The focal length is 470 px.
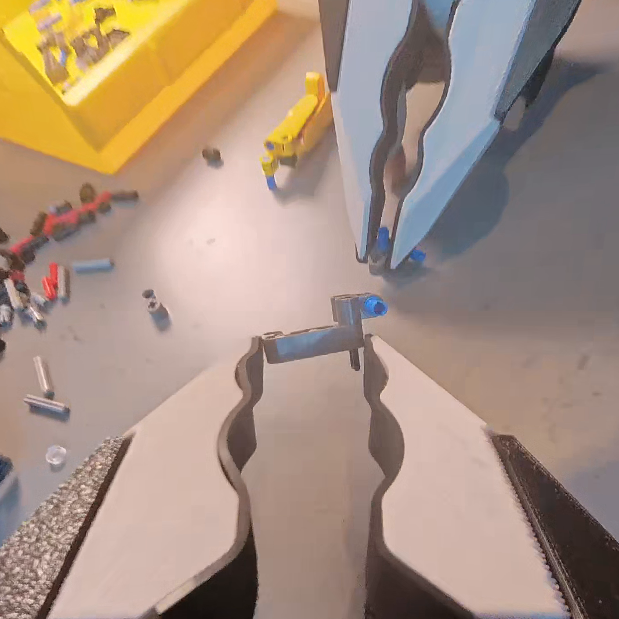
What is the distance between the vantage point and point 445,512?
7.3 centimetres

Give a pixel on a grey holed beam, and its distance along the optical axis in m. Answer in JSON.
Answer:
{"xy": [310, 346], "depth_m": 0.144}

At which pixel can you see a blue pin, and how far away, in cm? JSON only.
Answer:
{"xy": [373, 307], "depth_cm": 14.9}

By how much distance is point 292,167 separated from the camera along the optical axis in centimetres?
26.9

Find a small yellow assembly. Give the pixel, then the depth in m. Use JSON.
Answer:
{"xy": [294, 132], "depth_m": 0.263}

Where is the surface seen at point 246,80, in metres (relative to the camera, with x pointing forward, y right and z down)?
(0.346, -0.041, -0.148)

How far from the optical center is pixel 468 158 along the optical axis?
0.608 ft

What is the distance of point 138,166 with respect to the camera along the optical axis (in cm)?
31.7

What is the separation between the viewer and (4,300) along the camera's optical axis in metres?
0.268

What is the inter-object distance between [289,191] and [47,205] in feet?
0.522

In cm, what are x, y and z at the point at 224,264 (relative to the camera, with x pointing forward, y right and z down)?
(24.8, -4.3, -2.1)

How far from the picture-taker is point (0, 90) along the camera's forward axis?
0.295 metres

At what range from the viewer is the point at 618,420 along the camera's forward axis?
0.516 feet

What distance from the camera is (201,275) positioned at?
247 millimetres
